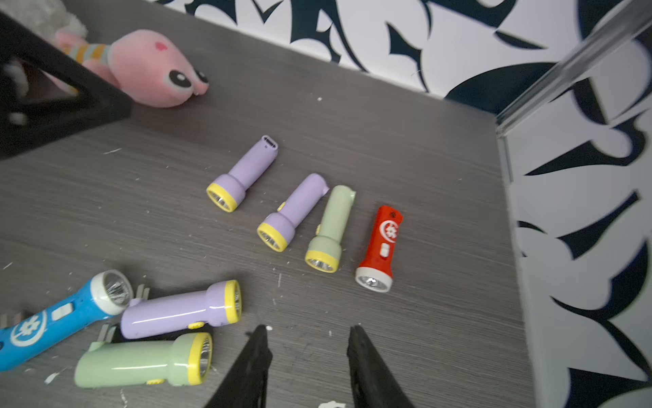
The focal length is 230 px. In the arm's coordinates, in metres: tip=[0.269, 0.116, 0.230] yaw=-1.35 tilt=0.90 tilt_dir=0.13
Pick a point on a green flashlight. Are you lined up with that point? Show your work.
Green flashlight: at (141, 360)
Spot straight below the gripper: (295, 324)
Gap right in the image ≈ -0.157 m
Gap up in the image ≈ -0.031 m
Image right, in the arm's axes = (cos(yaw), sin(yaw)) = (cos(-1.35), sin(-1.35)) = (0.219, -0.976)
Image up, in the arm's axes = (-sin(yaw), cos(yaw)) = (0.976, 0.219)
Move = gap right * image right + gap up * image up = -0.157 * (0.219, -0.976) + (-0.031) * (0.976, 0.219) = (-0.065, 0.146) m
Target = tip + move = (0.269, 0.116) + (-0.065, 0.146) = (0.204, 0.262) m
Length of the move = sqrt((-0.065)^2 + 0.146^2) = 0.160 m
Lined up (within 0.02 m)? 0.160 >= 0.02, so no
